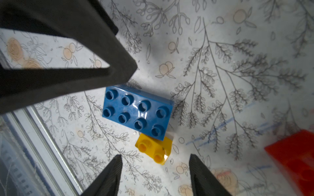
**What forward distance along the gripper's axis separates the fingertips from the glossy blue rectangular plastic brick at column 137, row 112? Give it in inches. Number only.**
0.8

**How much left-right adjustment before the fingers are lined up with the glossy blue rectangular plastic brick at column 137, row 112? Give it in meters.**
left: 0.016

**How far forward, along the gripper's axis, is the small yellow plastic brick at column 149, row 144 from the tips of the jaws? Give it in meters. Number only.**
0.010

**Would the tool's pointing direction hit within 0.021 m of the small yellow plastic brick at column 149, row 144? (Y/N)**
Y

